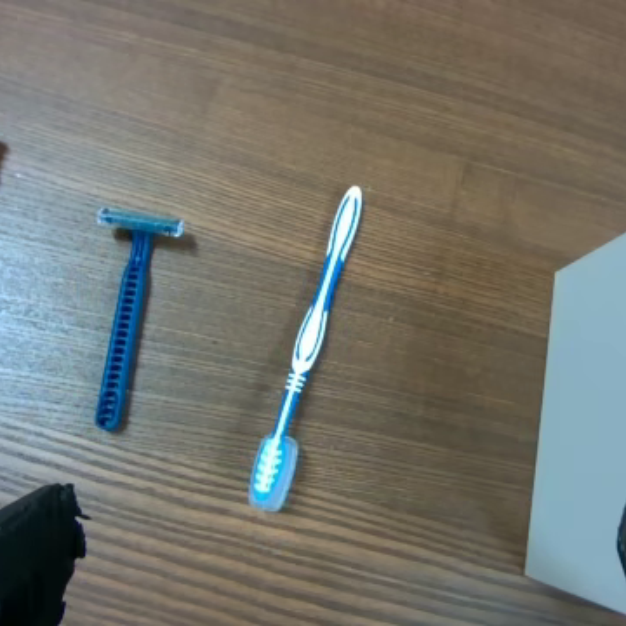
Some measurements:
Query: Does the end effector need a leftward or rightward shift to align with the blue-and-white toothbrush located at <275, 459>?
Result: left
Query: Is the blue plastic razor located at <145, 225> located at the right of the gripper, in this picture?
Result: no
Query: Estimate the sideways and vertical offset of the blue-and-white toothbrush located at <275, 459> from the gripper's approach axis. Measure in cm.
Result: left: 3.7, down: 11.2
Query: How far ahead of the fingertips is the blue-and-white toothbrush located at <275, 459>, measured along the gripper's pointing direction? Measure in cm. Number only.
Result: 14.5
